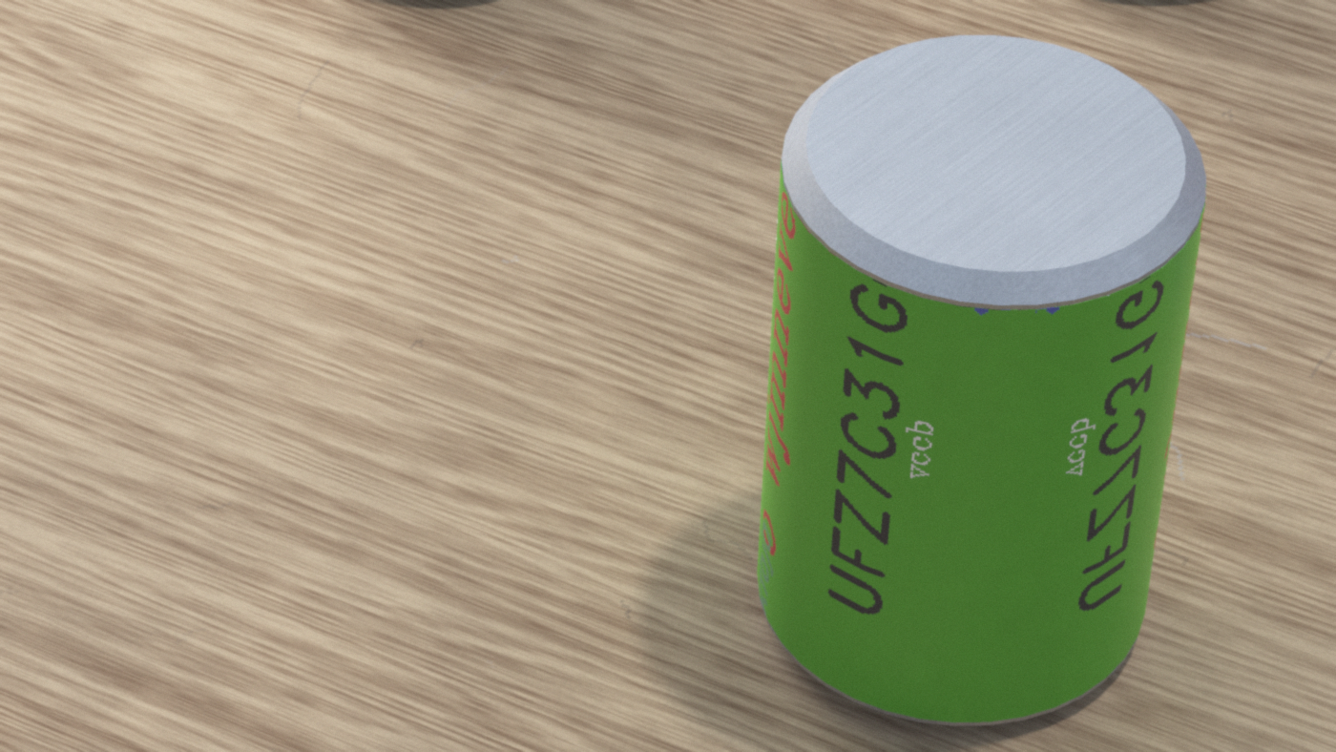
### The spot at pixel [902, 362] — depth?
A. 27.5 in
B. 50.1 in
A.

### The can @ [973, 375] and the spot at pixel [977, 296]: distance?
0.7 in

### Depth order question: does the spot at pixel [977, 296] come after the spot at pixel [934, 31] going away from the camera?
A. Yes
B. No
B.

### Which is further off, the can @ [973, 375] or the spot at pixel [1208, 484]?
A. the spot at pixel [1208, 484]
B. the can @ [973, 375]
A.

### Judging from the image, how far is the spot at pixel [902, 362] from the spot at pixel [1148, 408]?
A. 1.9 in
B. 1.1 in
A.

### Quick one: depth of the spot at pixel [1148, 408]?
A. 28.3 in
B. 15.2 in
A.

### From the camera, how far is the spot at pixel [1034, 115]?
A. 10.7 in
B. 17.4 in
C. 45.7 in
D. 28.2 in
D.

